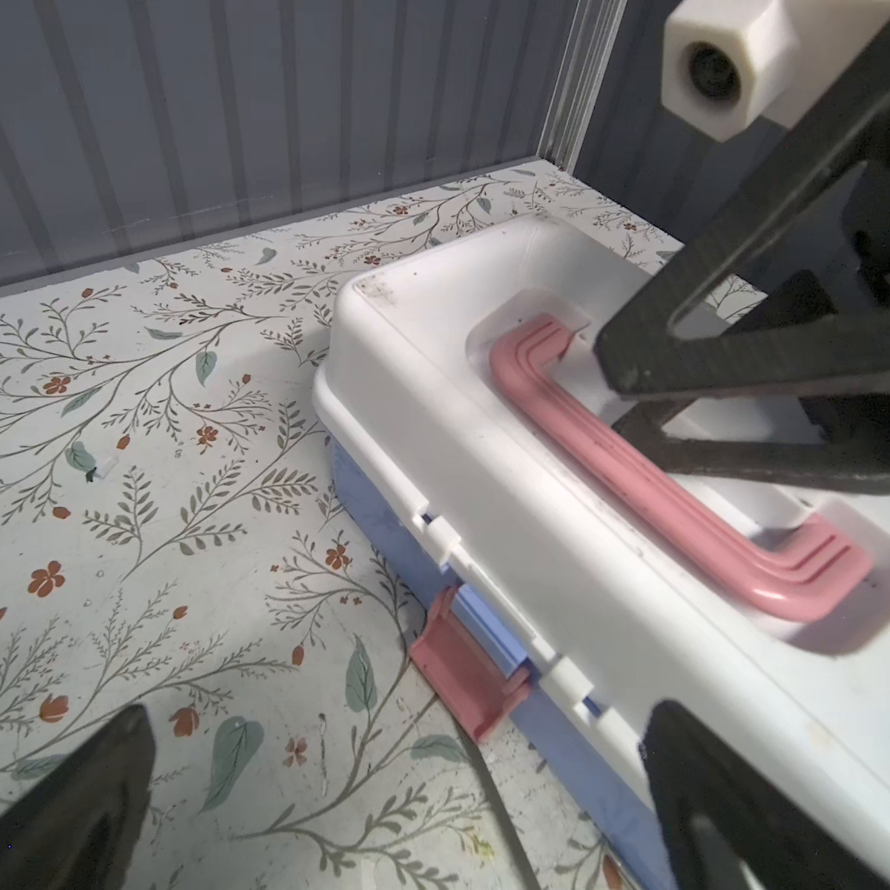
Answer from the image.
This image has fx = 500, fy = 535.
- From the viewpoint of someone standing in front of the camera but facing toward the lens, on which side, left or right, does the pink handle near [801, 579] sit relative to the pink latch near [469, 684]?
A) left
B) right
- A)
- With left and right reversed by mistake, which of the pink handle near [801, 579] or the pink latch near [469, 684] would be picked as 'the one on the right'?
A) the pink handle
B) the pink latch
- B)
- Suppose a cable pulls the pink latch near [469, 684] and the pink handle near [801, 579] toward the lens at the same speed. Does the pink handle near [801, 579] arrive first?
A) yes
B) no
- A)
